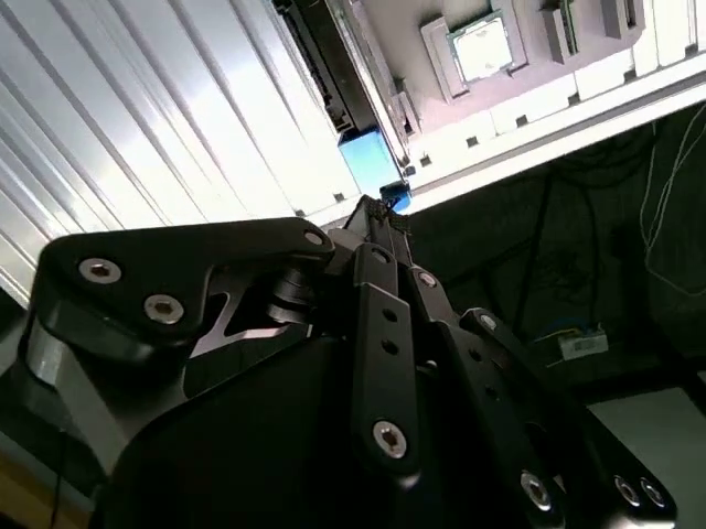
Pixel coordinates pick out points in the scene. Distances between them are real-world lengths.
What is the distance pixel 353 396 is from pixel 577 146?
34.8cm

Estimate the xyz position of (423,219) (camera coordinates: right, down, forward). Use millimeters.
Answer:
(212, -126, 1292)

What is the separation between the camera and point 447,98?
0.316 meters

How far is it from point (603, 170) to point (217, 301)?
133.7 cm

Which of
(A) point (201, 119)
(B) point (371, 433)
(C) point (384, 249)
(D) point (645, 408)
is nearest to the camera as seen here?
(B) point (371, 433)

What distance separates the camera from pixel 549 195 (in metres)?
1.232

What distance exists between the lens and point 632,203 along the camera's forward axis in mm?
1237

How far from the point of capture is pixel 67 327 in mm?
68

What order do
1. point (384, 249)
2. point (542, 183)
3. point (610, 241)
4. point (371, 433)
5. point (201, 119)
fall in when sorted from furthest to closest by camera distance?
point (610, 241) → point (542, 183) → point (201, 119) → point (384, 249) → point (371, 433)

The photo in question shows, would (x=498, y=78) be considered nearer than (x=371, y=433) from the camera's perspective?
No

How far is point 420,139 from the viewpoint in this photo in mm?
350

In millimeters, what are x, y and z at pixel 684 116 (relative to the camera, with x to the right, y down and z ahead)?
(856, -376, 1109)

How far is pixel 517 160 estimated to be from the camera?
354 millimetres

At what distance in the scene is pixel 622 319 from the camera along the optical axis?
1450 mm

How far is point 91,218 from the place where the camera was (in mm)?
409

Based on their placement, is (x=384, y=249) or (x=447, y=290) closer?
(x=384, y=249)

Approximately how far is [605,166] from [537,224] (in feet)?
0.751

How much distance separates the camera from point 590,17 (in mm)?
289

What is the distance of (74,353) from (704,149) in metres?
1.499

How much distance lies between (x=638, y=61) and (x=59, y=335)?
0.384 metres

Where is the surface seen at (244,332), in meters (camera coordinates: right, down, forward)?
(-0.025, 0.016, 0.102)

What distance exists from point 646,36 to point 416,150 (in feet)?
0.579

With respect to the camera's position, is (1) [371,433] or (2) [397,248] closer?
(1) [371,433]
